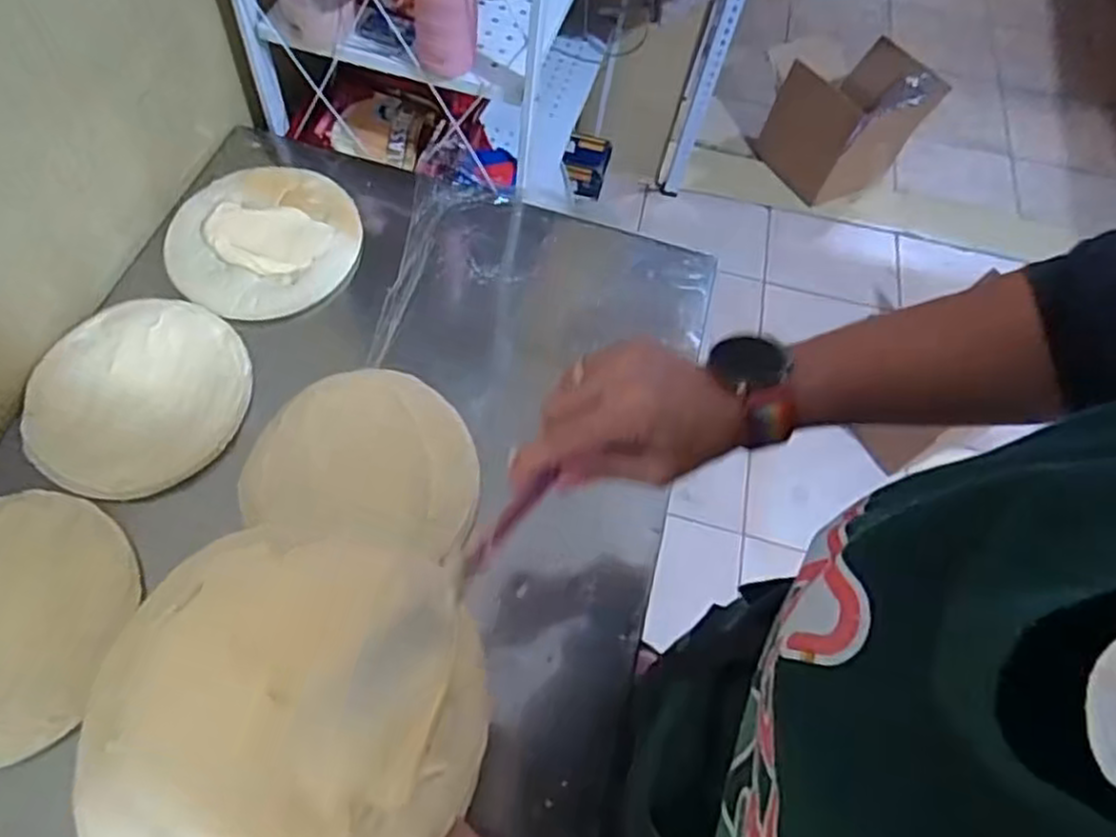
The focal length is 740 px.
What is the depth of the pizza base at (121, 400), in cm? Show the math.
Endpoints: (22, 400), (251, 400)
Actual span ≈ 21.5 cm
Span in the image = 251 − 22 = 229 px
Depth = focal length × actual span / span in the image = 740 × 21.5 / 229 = 69.5 cm
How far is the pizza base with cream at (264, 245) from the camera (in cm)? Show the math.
Endpoints: (163, 241), (363, 241)
Actual span ≈ 21.6 cm
Span in the image = 363 − 163 = 200 px
Depth = focal length × actual span / span in the image = 740 × 21.6 / 200 = 79.9 cm
